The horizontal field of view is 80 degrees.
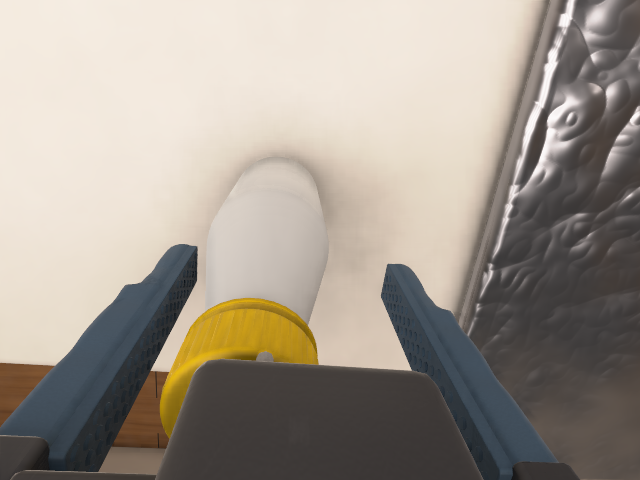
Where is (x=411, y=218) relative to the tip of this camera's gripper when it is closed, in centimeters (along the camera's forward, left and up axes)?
(3.3, -5.9, 2.5)

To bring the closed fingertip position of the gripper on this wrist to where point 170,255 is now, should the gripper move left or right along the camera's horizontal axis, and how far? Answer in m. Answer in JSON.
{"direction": "left", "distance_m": 0.045}

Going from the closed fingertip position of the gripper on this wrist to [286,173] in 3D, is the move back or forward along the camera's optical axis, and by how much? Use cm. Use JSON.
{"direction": "back", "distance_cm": 2.0}

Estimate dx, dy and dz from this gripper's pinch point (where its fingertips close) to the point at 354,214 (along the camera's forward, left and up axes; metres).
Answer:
(0.030, -0.030, 0.027)

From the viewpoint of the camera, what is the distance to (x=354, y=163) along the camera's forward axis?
0.188 metres

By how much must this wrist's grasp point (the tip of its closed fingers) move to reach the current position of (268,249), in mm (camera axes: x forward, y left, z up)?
(-76, 0, 12)

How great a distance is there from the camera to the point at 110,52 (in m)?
0.165

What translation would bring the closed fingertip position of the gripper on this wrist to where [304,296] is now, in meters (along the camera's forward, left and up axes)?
(-0.080, -0.008, 0.001)

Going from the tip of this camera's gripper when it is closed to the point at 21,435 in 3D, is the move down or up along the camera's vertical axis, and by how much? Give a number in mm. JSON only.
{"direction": "down", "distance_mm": 21}

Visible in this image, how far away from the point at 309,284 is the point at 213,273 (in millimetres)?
23

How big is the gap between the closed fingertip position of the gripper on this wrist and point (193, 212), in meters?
0.063

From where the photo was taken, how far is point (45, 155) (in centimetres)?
17.8

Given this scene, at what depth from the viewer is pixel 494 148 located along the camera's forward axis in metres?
0.190

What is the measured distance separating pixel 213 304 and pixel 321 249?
0.041 metres

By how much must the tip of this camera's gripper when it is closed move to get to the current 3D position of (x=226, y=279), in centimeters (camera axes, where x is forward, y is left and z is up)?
(-8.4, 0.9, 0.5)

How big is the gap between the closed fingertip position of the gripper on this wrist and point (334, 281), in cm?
4.8

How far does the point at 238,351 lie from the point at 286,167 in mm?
112

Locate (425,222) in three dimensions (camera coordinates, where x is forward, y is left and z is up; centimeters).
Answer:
(20.1, -5.5, 0.9)

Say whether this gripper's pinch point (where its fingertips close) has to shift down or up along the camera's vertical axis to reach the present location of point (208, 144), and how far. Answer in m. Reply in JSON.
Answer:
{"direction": "up", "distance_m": 0.059}

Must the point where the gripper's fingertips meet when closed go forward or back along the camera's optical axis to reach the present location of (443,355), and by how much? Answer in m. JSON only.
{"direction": "back", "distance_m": 0.058}
